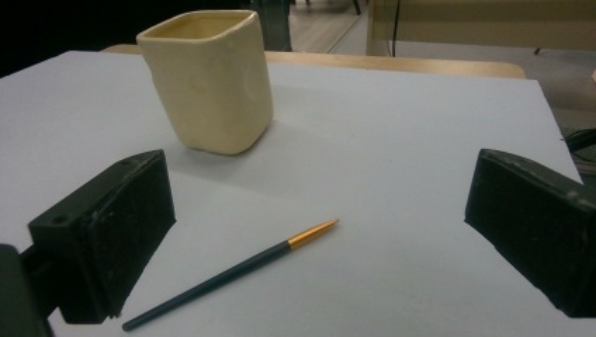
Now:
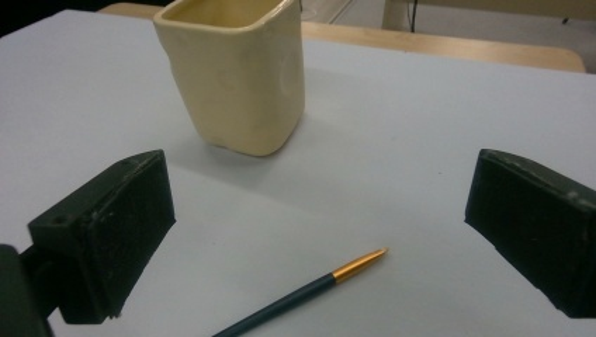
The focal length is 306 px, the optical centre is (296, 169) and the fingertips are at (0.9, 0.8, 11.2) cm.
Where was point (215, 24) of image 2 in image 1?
[187, 38]
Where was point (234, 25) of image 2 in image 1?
[201, 38]
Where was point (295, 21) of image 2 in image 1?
[257, 37]
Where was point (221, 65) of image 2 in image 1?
[192, 71]
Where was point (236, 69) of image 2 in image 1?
[205, 74]
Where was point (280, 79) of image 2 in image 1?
[244, 84]
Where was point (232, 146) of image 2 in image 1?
[208, 147]
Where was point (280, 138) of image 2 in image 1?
[250, 138]
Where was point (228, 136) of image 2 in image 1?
[202, 137]
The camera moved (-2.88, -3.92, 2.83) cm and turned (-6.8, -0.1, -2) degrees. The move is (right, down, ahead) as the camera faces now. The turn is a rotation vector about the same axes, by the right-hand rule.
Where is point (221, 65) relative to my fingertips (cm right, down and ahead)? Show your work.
Match in image 1: (192, 71)
Lens distortion: small
Without the rotation = (192, 71) rotated by (6.8, 0.1, 2) degrees = (192, 25)
Shift in y = 25 − 65 = -40 px
Pixels from centre = 25 − 169 = -144 px
Depth = (focal length × move down − pixels from centre × move ahead) ÷ shift = (306 × (-3.92) − (-144) × 2.83) ÷ (-40) = (-1199.52 − (-407.52)) ÷ (-40) = -792 ÷ (-40) = 19.8 cm
Right of the camera = (x − centre x) × depth ÷ focal length = (221 − 296) × 19.8 ÷ 306 = -4.9 cm
Down from the camera = (y − centre y) × depth ÷ focal length = (65 − 169) × 19.8 ÷ 306 = -6.7 cm
Offset = (right, down, depth) − fingertips = (-4.9, -6.7, 19.8) − (0.9, 0.8, 11.2) = (-5.8, -7.5, 8.6) cm
If I closed now, would that point be between the fingertips? no
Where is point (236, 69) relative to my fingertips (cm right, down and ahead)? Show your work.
Match in image 1: (205, 74)
Lens distortion: small
Without the rotation = (205, 74) rotated by (6.8, 0.1, 2) degrees = (206, 29)
Shift in y = 29 − 69 = -40 px
Pixels from centre = 29 − 169 = -140 px
Depth = (focal length × move down − pixels from centre × move ahead) ÷ shift = (306 × (-3.92) − (-140) × 2.83) ÷ (-40) = (-1199.52 − (-396.2)) ÷ (-40) = -803.32 ÷ (-40) = 20.1 cm
Right of the camera = (x − centre x) × depth ÷ focal length = (236 − 296) × 20.1 ÷ 306 = -3.9 cm
Down from the camera = (y − centre y) × depth ÷ focal length = (69 − 169) × 20.1 ÷ 306 = -6.6 cm
Offset = (right, down, depth) − fingertips = (-3.9, -6.6, 20.1) − (0.9, 0.8, 11.2) = (-4.8, -7.4, 8.9) cm
If I closed now, would that point be between the fingertips? no
